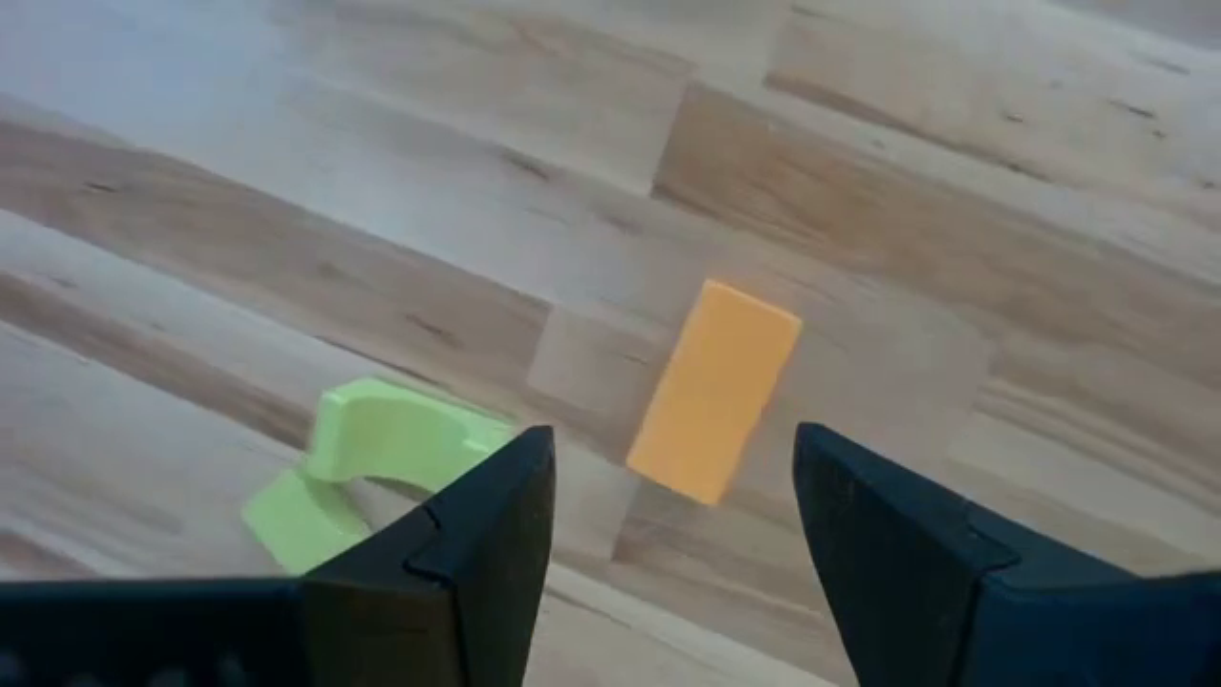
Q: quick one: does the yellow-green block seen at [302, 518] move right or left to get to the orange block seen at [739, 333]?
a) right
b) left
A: a
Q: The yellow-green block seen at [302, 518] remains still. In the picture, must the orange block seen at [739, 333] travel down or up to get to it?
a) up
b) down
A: b
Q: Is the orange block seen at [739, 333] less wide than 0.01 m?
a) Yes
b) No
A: b
